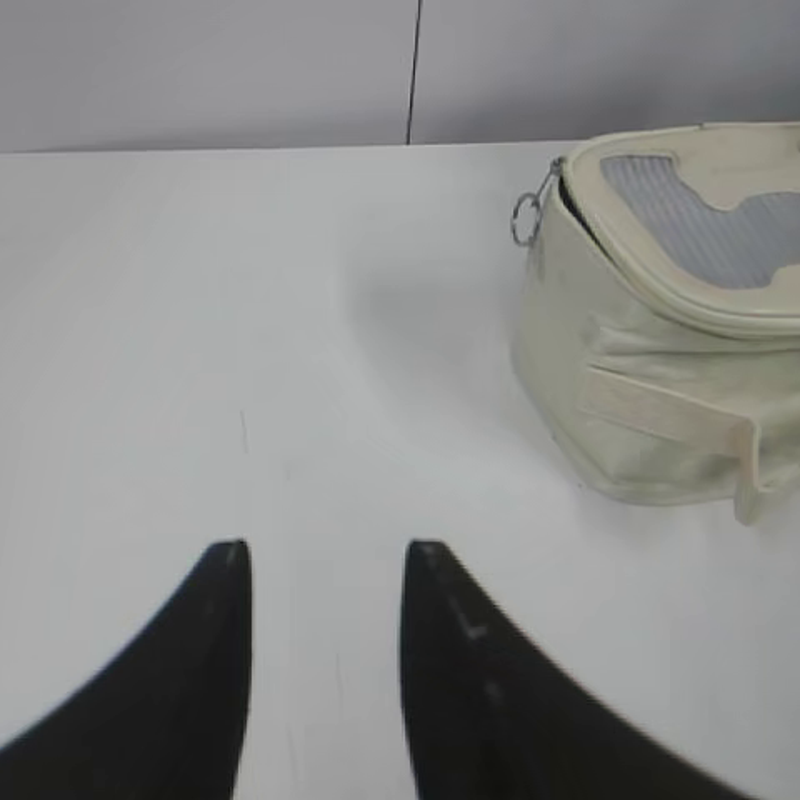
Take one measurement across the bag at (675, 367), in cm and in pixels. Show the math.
Real size ≈ 20.4 cm
Edge pixels: (675, 129), (675, 504)
Apparent size = 504 - 129 = 375 px
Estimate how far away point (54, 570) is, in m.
0.419
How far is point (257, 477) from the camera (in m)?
0.461
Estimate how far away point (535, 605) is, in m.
0.401
